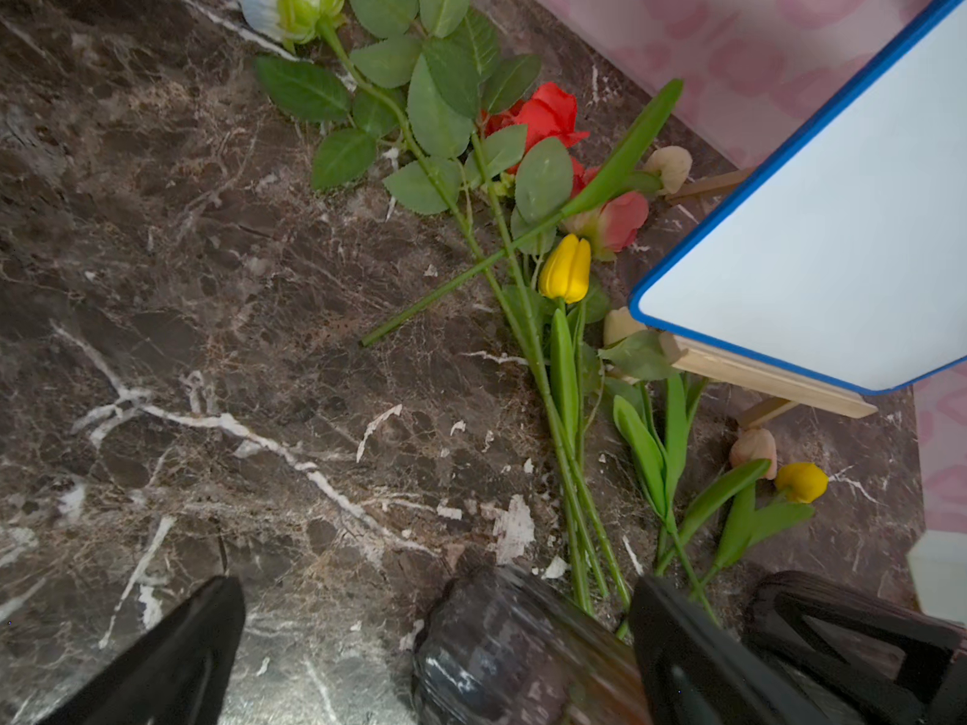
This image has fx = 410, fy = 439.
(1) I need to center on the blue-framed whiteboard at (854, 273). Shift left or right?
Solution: Right.
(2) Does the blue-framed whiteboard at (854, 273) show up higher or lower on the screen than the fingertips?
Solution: Higher.
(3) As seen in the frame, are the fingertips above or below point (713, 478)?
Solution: Below.
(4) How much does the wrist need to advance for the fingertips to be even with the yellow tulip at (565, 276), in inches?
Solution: 8.7 in.
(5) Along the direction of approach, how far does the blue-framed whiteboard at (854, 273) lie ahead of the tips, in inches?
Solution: 6.4 in.
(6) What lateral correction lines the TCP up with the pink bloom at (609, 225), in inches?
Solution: 5.3 in right.
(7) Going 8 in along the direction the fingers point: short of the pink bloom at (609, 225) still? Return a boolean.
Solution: True
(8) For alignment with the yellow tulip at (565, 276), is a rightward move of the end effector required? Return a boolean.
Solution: True
